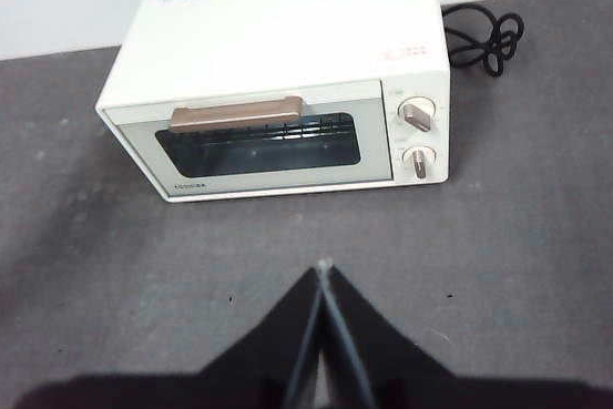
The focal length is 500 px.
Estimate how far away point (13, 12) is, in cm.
89.0
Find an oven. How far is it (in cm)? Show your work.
Pixel: (283, 41)
Opposite edges: (101, 94), (449, 67)
Apparent span = sqrt((449 - 101)^2 + (94 - 67)^2) = 349 px
Real span ≈ 34.9 cm
Depth = focal length * real span / apparent span = 500 * 34.9 / 349 = 50.0 cm
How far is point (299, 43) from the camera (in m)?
0.513
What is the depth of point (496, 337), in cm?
50.8
